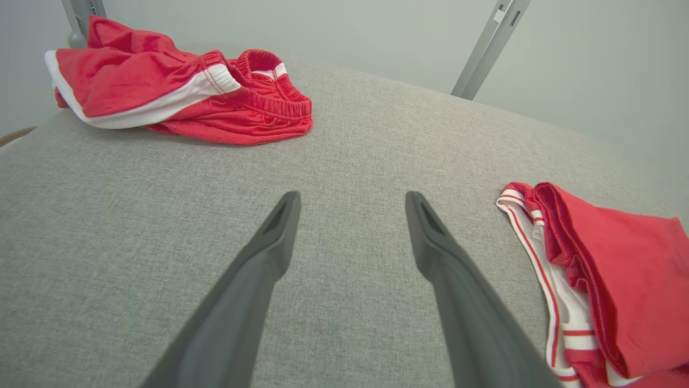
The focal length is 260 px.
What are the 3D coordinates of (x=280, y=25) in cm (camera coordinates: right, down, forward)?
(-16.1, -41.2, 66.6)

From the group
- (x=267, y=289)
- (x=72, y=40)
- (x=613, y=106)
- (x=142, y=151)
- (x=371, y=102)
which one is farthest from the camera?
(x=613, y=106)

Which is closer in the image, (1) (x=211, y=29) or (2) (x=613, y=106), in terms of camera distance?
(1) (x=211, y=29)

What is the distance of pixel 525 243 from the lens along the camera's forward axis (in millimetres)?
231

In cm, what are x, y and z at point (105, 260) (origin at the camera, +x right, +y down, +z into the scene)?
(-14.6, 4.6, 15.5)

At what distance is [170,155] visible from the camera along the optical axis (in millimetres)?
215

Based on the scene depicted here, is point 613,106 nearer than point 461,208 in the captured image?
No

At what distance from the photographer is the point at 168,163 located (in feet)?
0.688

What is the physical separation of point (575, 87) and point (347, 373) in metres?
0.964

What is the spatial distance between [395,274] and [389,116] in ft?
0.680

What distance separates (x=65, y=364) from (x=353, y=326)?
15.5 cm

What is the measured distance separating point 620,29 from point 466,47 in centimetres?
38.6

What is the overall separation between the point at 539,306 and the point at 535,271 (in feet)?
0.098

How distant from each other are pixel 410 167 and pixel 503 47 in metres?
0.644

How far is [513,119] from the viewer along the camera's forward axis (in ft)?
1.436

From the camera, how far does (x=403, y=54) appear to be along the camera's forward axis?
701mm

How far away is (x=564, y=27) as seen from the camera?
0.630m

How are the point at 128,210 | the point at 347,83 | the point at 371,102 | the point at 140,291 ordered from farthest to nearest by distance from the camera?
the point at 347,83 → the point at 371,102 → the point at 128,210 → the point at 140,291

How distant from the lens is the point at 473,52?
27.15 inches

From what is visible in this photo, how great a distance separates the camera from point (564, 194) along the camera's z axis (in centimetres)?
23.6

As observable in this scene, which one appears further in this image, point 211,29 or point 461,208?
point 211,29

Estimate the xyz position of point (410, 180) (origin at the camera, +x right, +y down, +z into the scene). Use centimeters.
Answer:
(6.5, -0.5, 25.4)

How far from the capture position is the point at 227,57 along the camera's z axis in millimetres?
377
